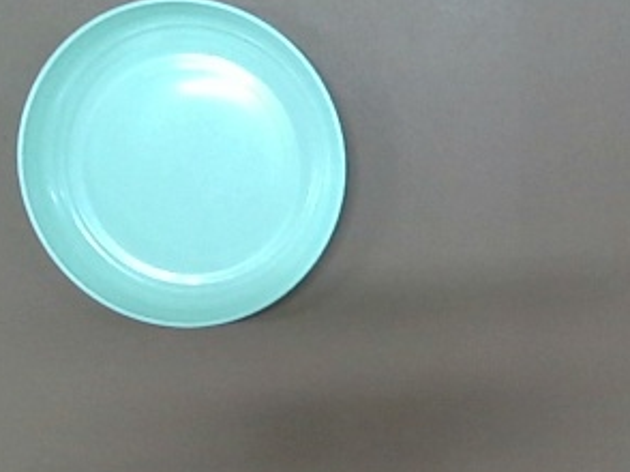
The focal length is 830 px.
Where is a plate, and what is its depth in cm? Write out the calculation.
Location: (181, 146)
Endpoints: (18, 163), (346, 163)
Span in the image = 346 - 18 = 328 px
Actual span ≈ 19.9 cm
Depth = focal length · actual span / span in the image = 830 · 19.9 / 328 = 50.4 cm
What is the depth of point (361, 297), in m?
0.537
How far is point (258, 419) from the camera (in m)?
0.551
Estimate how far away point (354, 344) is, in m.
0.542
